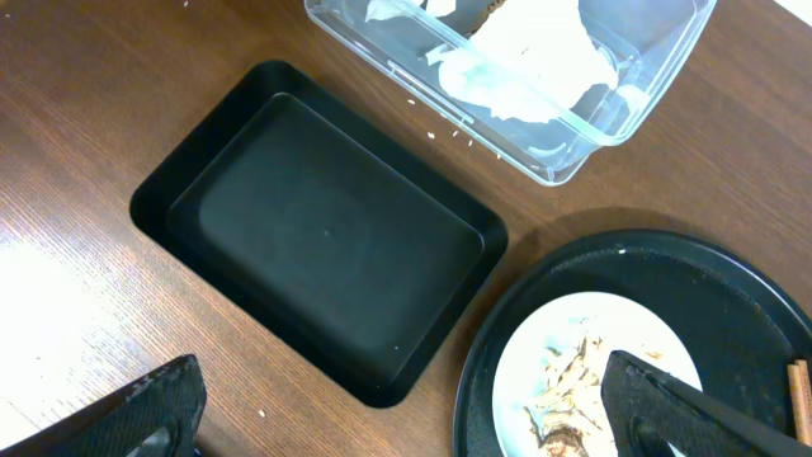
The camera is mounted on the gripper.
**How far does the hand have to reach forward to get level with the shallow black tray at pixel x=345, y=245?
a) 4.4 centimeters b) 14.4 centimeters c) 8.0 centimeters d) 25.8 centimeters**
d

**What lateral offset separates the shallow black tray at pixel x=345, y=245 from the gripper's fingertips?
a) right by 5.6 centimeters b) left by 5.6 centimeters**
b

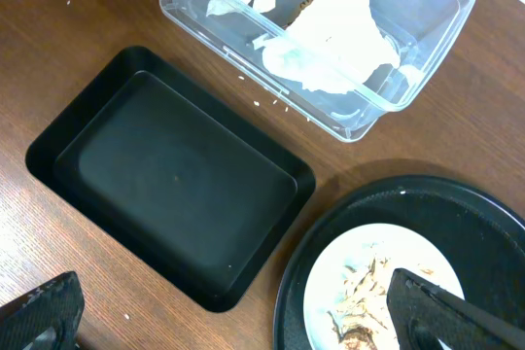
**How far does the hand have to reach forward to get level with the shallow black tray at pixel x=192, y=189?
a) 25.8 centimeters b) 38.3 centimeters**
a

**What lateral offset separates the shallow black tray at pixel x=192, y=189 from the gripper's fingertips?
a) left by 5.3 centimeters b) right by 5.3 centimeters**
a

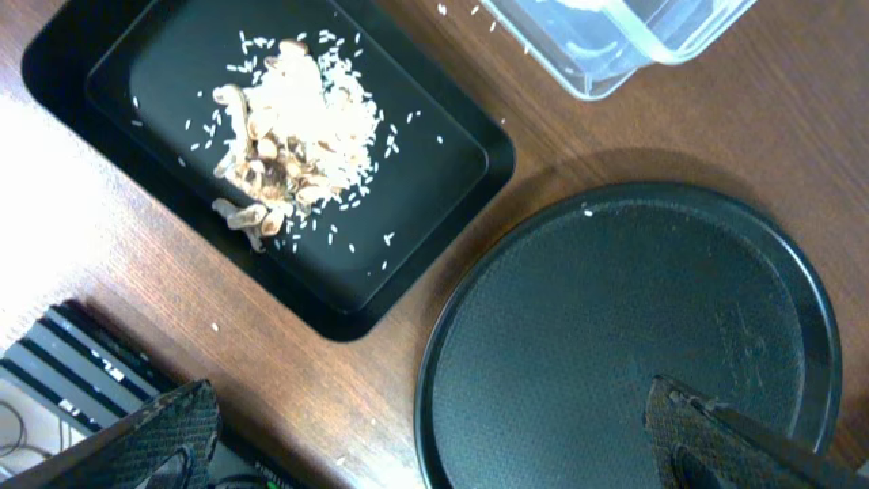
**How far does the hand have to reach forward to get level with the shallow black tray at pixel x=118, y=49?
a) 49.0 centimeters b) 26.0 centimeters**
b

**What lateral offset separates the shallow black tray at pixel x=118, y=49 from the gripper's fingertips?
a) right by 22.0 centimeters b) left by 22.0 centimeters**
b

